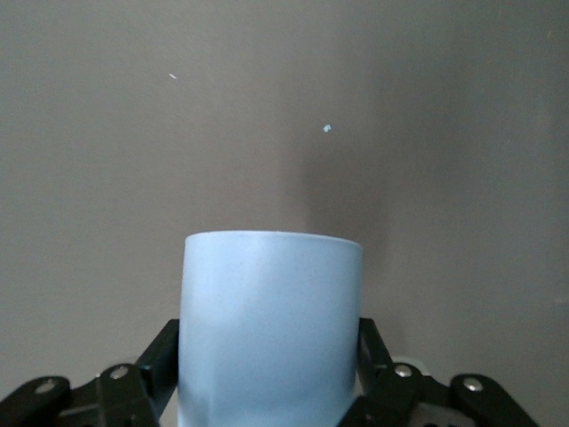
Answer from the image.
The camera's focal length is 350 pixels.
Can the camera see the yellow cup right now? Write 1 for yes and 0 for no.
0
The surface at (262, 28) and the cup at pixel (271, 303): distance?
0.287 m.
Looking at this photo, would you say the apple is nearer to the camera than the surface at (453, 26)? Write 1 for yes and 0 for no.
I can't answer that: there isn't an apple in the photo.
